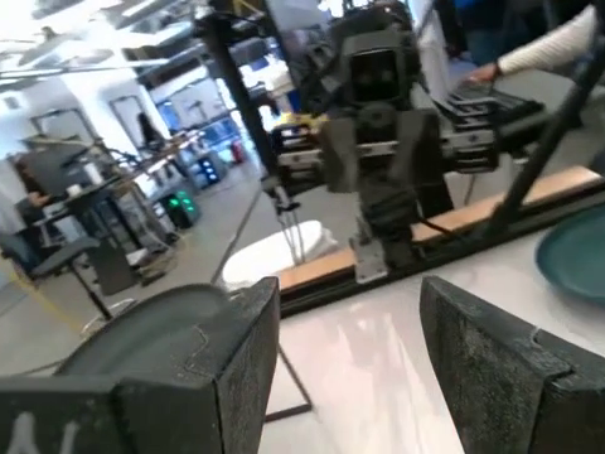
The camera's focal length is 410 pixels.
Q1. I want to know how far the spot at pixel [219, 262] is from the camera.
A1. 341 centimetres.

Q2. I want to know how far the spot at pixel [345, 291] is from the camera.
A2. 67 centimetres.

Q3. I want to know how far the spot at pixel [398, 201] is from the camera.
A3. 62 centimetres.

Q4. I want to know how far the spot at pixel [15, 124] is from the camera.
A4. 517 centimetres.

